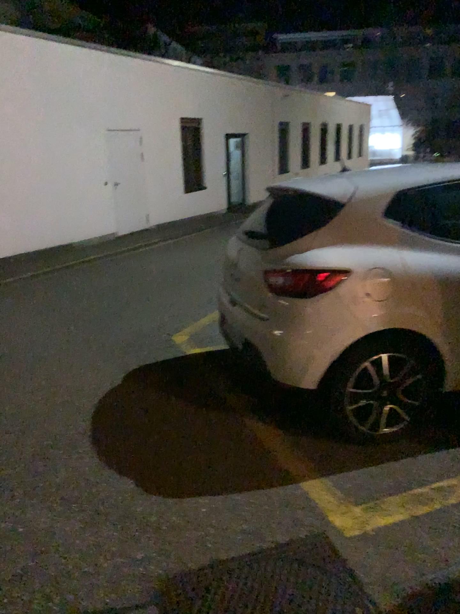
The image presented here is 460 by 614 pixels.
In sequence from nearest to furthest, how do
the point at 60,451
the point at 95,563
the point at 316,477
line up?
the point at 95,563, the point at 316,477, the point at 60,451

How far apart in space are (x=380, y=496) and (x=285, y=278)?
113 centimetres

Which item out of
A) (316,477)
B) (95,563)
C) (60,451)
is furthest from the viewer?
(60,451)

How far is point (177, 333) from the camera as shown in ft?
14.8

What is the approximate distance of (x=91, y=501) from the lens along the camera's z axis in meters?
2.32

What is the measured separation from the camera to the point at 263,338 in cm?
294

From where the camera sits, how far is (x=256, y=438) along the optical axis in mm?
2777

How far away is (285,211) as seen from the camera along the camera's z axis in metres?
2.88

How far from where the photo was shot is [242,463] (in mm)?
2568

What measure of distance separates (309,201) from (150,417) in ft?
5.17

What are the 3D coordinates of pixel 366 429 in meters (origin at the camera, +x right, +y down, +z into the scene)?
(0.70, 0.66, 2.60)

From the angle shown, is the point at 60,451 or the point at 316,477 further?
the point at 60,451

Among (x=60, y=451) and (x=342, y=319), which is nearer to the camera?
(x=342, y=319)

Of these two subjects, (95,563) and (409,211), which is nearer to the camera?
(95,563)

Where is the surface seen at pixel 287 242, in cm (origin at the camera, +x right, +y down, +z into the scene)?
(32, -31, 276)

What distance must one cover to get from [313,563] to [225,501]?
52 centimetres

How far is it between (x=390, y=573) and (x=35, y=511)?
151cm

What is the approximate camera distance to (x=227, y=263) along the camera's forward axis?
3.54 metres

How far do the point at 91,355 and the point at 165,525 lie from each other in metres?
2.19

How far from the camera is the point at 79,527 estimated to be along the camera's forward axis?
2.16m

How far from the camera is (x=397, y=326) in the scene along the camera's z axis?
243cm

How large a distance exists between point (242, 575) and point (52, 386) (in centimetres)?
217

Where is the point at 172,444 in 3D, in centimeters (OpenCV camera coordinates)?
(-31, 78, 278)
